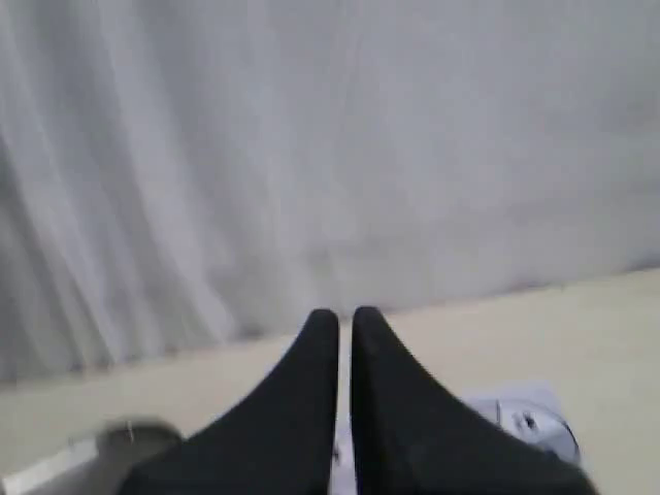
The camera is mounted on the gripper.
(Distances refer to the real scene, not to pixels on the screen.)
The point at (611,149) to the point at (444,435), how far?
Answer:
roughly 0.700 metres
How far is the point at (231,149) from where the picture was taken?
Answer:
roughly 0.707 metres
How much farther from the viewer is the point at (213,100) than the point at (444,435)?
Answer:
roughly 0.617 metres
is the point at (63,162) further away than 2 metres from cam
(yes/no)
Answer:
no
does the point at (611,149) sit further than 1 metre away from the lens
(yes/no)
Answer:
no
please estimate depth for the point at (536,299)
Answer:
roughly 0.679 metres
